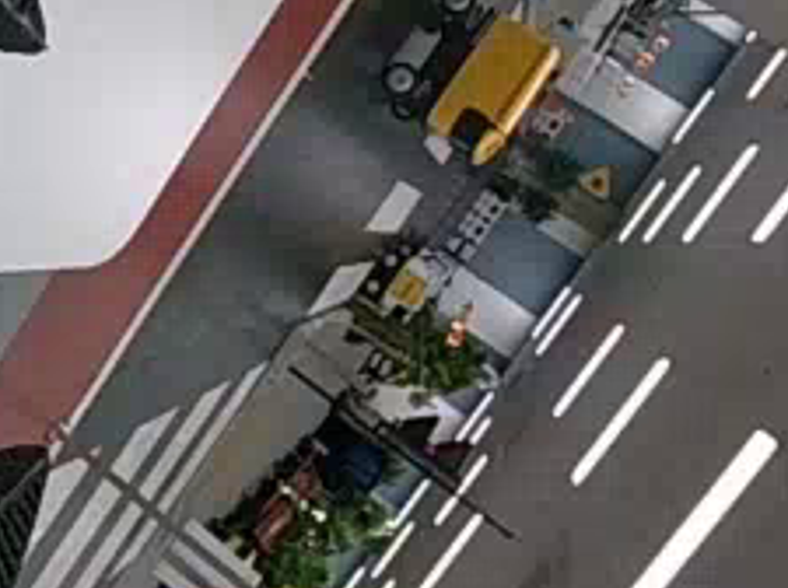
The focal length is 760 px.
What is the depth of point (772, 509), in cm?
338.4
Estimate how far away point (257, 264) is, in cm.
444.4
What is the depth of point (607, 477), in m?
5.70
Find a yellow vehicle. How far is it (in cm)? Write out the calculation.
Position in the image: (506, 75)
Endpoints: (458, 143), (534, 33)
Span in pixels = sqrt((534 - 458)**2 + (143 - 33)**2) = 134 px
Physical span ~ 69.9 cm
Distance from the camera = focal length * physical span / span in pixels = 760 * 69.9 / 134 = 396.4 cm
